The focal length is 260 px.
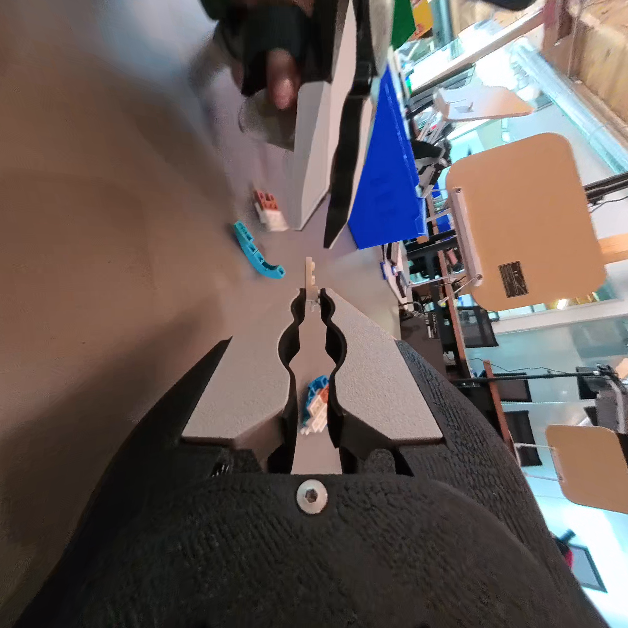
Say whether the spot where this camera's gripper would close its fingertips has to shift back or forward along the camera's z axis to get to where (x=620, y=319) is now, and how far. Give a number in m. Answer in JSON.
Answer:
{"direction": "forward", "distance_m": 2.879}

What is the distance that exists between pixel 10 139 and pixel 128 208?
40mm

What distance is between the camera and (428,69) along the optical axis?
467.1 cm

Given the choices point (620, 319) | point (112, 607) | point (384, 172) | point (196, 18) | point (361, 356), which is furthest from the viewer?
point (620, 319)

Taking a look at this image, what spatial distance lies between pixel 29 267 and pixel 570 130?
21.327ft

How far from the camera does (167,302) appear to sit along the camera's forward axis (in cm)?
13.4

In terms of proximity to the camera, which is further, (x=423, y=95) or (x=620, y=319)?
(x=620, y=319)

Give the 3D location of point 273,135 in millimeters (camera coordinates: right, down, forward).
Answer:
(-22, -96, 142)

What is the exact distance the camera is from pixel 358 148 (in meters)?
0.175

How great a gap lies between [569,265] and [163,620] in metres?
0.730

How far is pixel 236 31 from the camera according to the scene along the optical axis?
15.4 centimetres

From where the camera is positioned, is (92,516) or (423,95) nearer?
(92,516)

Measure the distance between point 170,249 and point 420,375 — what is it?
0.449 feet

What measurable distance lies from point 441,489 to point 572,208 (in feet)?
2.365

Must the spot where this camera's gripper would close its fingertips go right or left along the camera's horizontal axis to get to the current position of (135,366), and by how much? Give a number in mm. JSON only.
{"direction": "left", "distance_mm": 78}

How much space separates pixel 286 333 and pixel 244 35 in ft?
0.501

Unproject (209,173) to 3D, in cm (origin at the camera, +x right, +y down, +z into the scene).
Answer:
(-7.1, -9.5, 17.8)

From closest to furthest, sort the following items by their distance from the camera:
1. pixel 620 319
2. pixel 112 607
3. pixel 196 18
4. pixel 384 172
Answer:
pixel 112 607 < pixel 196 18 < pixel 384 172 < pixel 620 319

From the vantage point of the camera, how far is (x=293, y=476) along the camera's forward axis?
5.3cm

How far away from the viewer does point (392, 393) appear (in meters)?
0.075

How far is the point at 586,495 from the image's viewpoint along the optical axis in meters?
1.152

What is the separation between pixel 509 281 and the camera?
545 millimetres

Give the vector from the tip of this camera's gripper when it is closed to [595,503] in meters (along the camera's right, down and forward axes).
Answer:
(1.211, 0.831, 0.981)

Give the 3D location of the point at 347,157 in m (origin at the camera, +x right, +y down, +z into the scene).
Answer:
(0.023, -0.106, 0.178)

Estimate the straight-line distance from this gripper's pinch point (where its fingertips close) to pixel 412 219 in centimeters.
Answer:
27.6

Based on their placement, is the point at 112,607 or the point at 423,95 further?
the point at 423,95

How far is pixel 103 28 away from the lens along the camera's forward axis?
0.135 metres
